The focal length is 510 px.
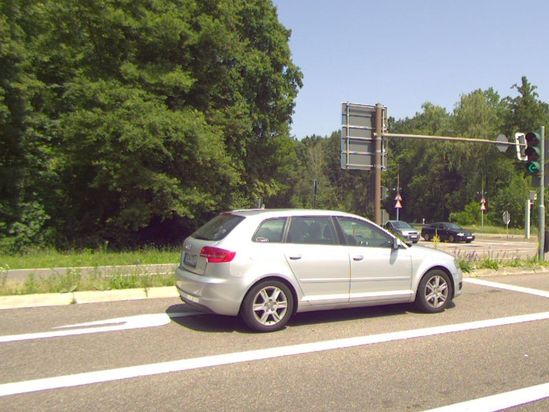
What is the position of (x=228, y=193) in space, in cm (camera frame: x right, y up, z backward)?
(-260, 71, -3018)

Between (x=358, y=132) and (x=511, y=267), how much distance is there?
12.7m

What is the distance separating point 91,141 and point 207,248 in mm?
18973

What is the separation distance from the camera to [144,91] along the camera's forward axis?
22282 mm

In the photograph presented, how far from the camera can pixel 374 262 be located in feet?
21.7

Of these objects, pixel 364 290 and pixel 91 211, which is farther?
pixel 91 211

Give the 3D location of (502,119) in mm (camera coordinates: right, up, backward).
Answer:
(34393, 12592, -73199)

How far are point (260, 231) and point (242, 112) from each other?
2164 cm

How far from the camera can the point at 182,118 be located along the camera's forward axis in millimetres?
22623

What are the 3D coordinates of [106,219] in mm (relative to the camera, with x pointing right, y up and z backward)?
(-8151, -655, -26217)

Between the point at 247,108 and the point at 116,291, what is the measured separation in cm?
2397

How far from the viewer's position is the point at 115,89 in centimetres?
2177

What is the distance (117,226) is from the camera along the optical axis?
2635cm

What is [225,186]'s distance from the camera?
103 feet

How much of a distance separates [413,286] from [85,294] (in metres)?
4.74

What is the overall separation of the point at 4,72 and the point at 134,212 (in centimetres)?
681

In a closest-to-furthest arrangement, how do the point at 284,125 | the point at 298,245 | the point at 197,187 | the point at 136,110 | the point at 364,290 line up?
the point at 298,245, the point at 364,290, the point at 136,110, the point at 197,187, the point at 284,125

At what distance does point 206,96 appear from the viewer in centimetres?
2685

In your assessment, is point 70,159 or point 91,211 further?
point 91,211

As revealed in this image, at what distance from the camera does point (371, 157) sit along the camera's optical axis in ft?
76.2

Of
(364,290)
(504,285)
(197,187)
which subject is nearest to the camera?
(364,290)

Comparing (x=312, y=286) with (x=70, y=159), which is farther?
(x=70, y=159)

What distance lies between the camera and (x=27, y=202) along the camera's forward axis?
2362 centimetres
